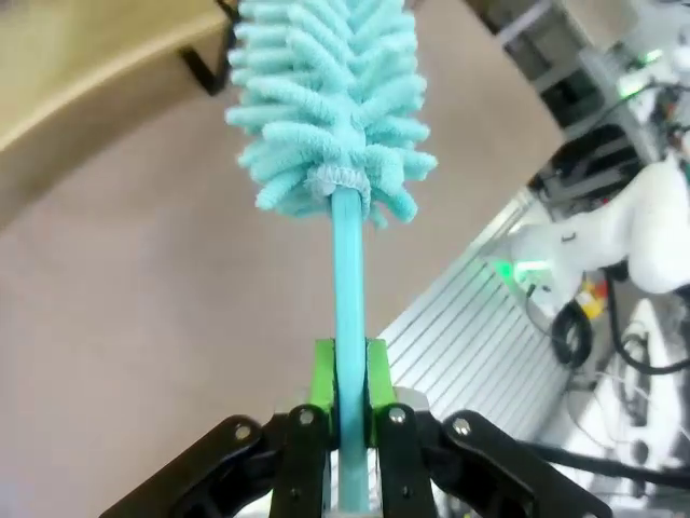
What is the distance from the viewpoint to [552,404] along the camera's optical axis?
796 millimetres

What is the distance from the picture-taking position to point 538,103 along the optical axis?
74.9 cm

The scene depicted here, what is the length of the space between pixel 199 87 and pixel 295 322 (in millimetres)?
346

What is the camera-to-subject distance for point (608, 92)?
1300 mm

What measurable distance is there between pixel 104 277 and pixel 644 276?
0.777 m

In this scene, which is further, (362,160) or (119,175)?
(119,175)

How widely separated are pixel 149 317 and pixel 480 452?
42.1 cm

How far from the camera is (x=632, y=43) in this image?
1564 mm

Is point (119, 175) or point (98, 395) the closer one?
point (98, 395)

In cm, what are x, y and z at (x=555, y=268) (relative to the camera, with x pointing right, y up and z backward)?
(40.9, 1.7, -71.5)

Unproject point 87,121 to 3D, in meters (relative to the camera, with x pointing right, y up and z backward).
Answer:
(-0.349, 0.204, -0.401)

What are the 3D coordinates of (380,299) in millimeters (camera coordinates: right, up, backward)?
(37, -31, -527)

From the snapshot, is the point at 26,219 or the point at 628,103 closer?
the point at 26,219

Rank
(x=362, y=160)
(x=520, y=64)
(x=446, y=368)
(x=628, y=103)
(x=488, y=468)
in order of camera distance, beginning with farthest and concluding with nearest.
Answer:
1. (x=520, y=64)
2. (x=628, y=103)
3. (x=446, y=368)
4. (x=362, y=160)
5. (x=488, y=468)

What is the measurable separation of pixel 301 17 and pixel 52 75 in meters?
0.313

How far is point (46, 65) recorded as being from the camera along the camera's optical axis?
248 mm

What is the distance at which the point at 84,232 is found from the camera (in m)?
0.390

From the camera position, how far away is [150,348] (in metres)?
0.407

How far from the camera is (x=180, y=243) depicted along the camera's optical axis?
0.437 m

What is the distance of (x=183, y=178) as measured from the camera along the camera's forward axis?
0.447m

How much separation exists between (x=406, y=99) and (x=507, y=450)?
0.114 m

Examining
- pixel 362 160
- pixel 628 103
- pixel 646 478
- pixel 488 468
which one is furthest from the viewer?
pixel 628 103

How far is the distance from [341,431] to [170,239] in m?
0.388
